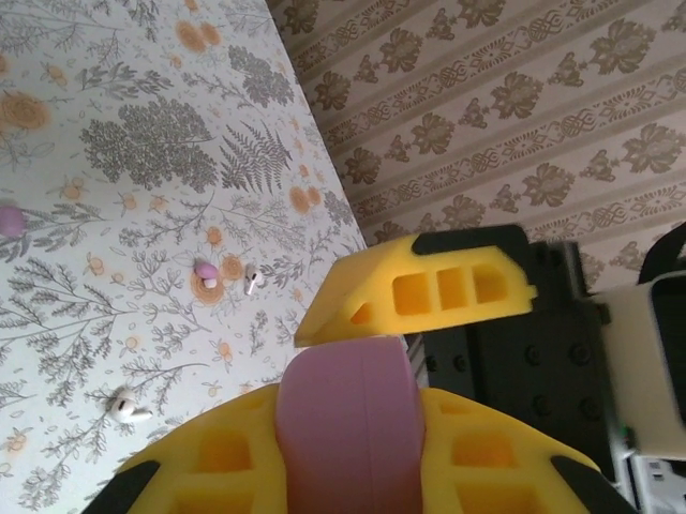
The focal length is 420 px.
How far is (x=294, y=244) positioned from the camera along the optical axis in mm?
553

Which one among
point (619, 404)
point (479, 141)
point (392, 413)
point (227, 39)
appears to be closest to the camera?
point (392, 413)

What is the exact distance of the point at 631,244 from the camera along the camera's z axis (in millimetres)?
603

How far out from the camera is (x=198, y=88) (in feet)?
1.59

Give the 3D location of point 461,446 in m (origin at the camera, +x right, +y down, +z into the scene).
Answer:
(0.019, 0.031, 0.069)

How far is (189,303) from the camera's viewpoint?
392mm

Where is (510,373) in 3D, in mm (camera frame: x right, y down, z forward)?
(57, 40, 145)

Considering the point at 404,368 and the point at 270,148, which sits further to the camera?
the point at 270,148

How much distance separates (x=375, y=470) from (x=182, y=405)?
343 millimetres

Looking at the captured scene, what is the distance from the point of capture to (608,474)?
11.9 cm

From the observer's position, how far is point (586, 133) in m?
0.59

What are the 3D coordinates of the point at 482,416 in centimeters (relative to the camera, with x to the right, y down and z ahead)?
(2.4, 2.8, 7.4)

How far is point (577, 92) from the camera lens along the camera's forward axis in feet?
1.90

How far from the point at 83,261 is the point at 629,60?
674 millimetres

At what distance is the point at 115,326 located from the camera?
0.33 meters

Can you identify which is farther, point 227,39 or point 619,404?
point 227,39

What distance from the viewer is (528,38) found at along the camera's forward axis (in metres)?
0.58

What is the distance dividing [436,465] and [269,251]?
461mm

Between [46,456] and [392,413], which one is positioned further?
[46,456]

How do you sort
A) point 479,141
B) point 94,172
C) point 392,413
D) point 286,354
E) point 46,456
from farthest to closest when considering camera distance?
1. point 479,141
2. point 286,354
3. point 94,172
4. point 46,456
5. point 392,413

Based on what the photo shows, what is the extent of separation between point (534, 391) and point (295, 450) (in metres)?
0.10

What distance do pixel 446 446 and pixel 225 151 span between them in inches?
18.92

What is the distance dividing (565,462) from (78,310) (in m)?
0.34
